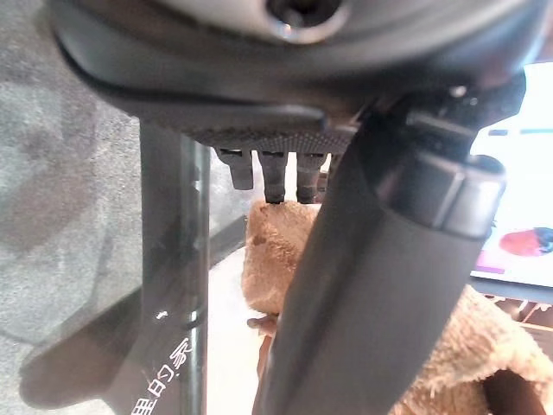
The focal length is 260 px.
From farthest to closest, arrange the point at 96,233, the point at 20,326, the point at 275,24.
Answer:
the point at 96,233
the point at 20,326
the point at 275,24

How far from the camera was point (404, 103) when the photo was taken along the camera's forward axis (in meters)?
0.045

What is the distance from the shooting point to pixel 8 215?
41.5cm

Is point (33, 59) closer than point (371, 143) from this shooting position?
No

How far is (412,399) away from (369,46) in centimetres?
11.2

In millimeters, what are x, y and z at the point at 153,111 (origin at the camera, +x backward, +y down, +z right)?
(-66, -27, -34)

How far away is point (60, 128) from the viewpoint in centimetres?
47.3

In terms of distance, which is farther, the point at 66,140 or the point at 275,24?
the point at 66,140

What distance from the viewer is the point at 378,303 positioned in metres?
0.051

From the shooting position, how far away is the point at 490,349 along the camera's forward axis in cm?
8.1

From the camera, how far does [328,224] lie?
0.073m

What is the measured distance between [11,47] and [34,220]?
0.922 feet

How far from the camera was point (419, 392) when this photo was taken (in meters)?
0.094

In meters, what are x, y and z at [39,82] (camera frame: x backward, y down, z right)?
(-0.441, -0.233, -0.428)

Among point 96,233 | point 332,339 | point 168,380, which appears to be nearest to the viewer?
point 332,339

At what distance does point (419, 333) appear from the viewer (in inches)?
1.95

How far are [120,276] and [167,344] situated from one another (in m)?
0.377

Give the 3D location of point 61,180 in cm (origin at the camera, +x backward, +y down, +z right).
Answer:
(-48.0, -7.0, -41.9)

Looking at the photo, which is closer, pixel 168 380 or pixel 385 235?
pixel 385 235

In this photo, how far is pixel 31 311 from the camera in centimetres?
44.7

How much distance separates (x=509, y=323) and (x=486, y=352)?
0.072ft

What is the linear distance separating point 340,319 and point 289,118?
0.050 m
